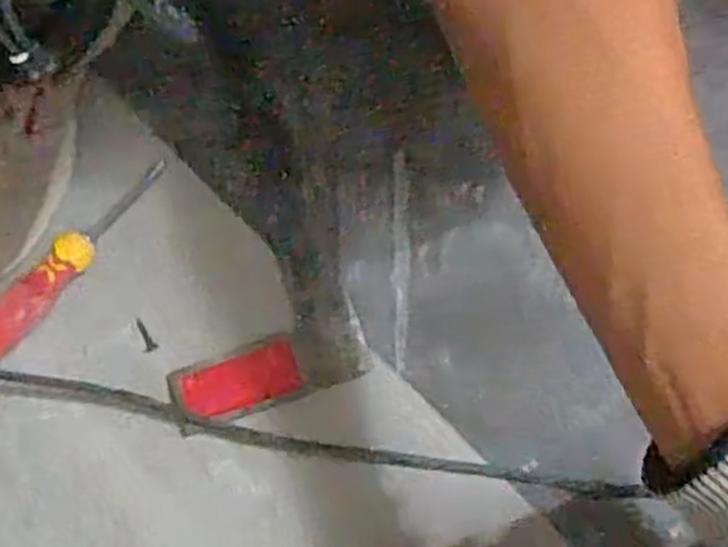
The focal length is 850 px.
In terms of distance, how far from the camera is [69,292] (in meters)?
0.56

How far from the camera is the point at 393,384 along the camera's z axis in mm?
556

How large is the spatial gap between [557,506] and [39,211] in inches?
15.44

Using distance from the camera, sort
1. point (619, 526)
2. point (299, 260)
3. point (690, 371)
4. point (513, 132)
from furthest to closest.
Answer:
point (299, 260), point (619, 526), point (513, 132), point (690, 371)

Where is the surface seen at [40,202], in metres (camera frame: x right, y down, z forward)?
(-0.217, -0.048, 0.577)

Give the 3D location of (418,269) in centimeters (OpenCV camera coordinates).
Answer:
(3.7, -0.3, 57.9)

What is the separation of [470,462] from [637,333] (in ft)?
0.96

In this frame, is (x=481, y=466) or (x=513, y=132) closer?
(x=513, y=132)

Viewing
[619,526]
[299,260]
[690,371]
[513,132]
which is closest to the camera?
[690,371]

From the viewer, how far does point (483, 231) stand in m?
0.58

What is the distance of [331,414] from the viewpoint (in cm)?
54.8

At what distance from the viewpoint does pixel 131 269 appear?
577 millimetres

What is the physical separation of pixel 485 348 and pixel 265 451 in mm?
160

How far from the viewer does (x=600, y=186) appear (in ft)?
0.91

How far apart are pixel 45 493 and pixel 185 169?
231 millimetres

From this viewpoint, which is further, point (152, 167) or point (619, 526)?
point (152, 167)

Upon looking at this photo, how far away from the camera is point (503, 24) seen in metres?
0.29

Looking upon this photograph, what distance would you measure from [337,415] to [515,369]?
0.403ft

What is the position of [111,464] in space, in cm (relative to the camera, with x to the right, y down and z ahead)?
(-16.4, 12.4, 55.8)

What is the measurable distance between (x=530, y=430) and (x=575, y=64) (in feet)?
1.07

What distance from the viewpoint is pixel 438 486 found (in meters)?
0.55

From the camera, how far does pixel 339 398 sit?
0.55m
